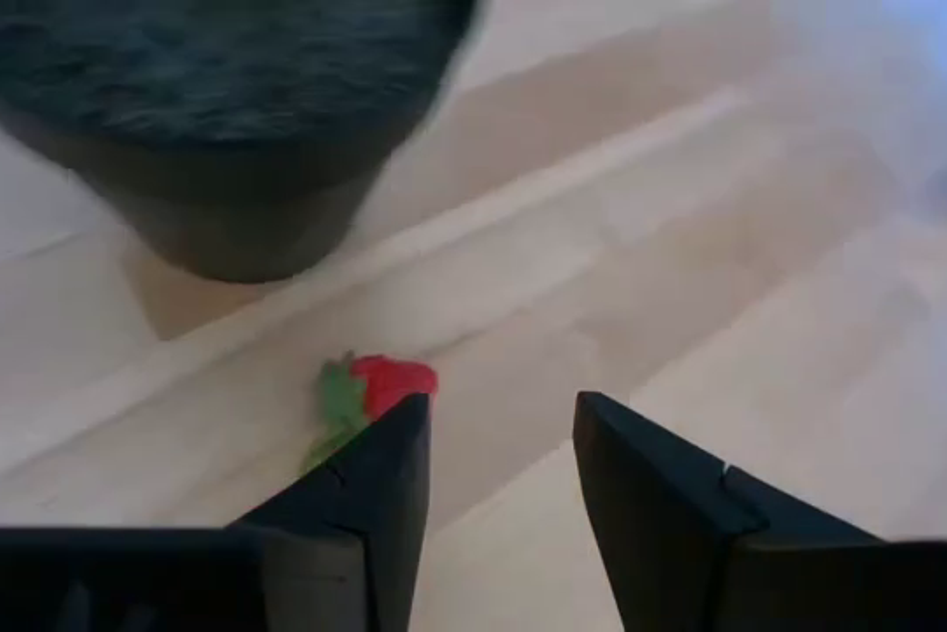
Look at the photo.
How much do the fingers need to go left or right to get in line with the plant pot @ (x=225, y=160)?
left by 2.0 in
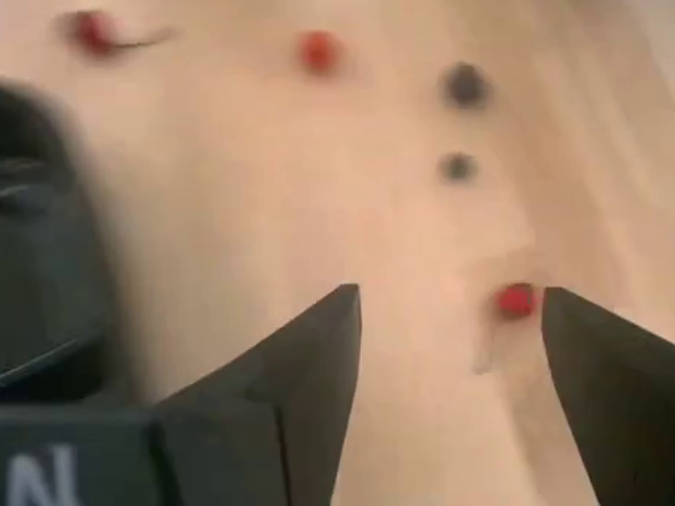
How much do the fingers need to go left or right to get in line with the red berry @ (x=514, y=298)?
right by 1.7 in
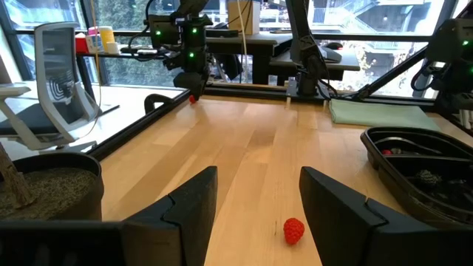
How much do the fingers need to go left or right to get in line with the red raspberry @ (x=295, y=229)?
right by 2.2 in
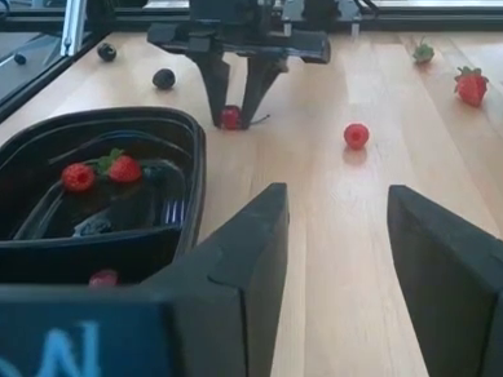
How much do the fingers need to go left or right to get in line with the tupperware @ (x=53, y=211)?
left by 7.7 in
